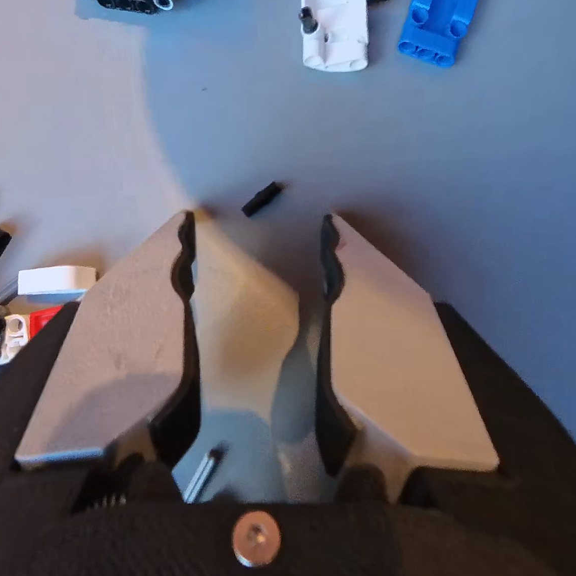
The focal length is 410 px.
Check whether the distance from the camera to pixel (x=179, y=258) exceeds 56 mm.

Yes

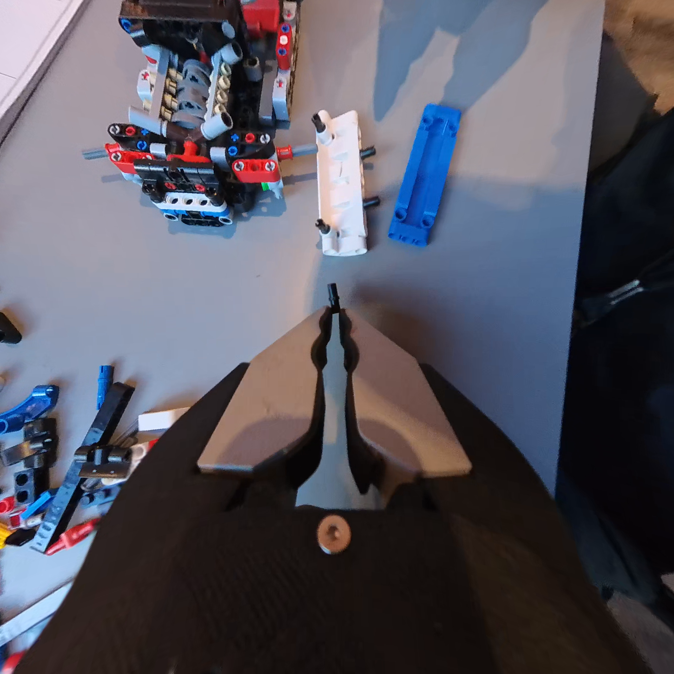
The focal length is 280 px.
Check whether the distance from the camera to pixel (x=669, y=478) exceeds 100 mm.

Yes

